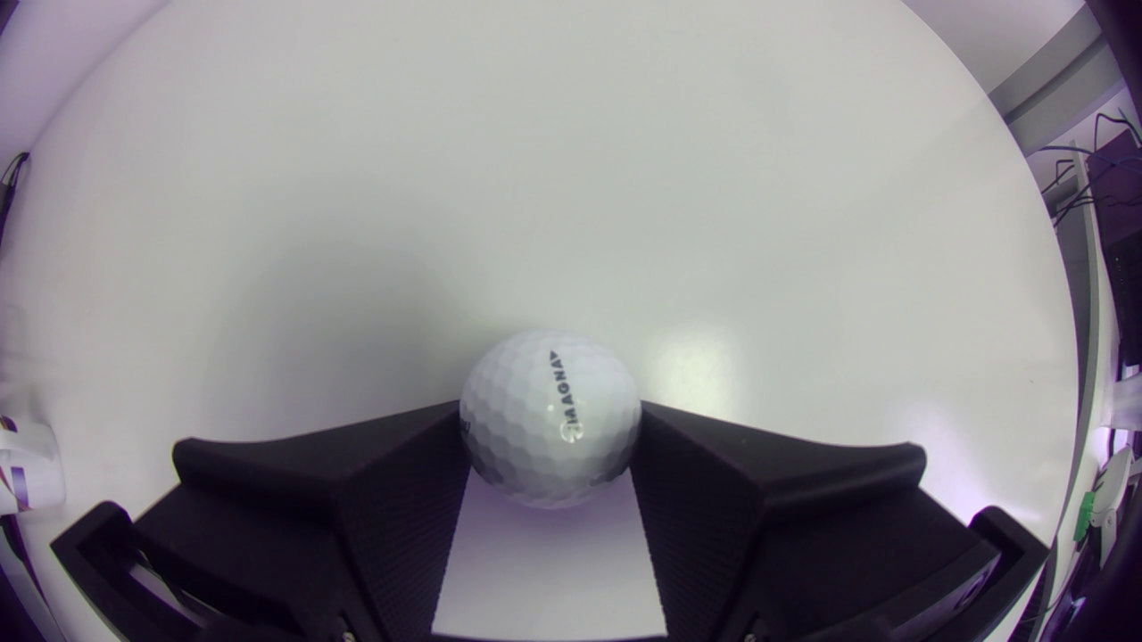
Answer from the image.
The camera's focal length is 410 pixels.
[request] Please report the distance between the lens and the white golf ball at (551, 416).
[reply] 0.103 m.
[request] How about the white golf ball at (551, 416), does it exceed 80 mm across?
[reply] No.
